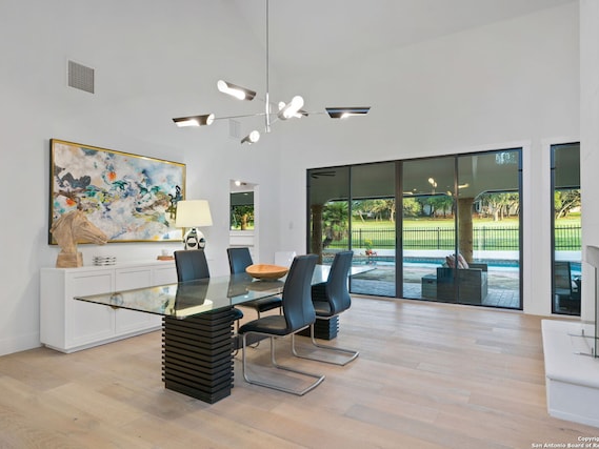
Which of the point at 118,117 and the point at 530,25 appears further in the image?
the point at 530,25

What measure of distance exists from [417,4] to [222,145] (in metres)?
3.59

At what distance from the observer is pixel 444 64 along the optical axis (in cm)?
620

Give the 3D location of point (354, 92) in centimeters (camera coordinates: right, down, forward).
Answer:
(98, -239, 700)

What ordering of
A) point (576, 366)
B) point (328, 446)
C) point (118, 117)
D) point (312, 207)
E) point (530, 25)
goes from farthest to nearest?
point (312, 207), point (530, 25), point (118, 117), point (576, 366), point (328, 446)

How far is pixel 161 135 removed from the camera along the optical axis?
5226 millimetres

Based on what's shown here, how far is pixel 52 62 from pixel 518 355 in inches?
219

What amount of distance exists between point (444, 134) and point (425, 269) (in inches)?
86.8

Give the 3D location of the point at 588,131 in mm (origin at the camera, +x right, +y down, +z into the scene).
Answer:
(2295, -736, 3158)

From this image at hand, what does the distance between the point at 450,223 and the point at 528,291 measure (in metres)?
1.44

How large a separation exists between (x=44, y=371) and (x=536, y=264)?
6002mm

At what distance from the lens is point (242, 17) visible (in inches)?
263

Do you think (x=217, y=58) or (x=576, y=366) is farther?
(x=217, y=58)

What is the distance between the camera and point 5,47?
3.64 m

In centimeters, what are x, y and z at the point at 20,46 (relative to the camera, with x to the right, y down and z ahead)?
(-278, -177, 375)

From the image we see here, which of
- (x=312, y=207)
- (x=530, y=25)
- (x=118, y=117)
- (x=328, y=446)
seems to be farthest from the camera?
(x=312, y=207)

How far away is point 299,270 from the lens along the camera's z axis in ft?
9.62

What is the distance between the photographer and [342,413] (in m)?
2.52

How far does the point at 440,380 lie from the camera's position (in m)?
3.10

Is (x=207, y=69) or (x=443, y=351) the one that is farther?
(x=207, y=69)

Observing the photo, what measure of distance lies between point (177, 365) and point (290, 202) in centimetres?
510

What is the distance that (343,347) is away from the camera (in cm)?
393

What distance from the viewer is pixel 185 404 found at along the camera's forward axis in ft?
8.64
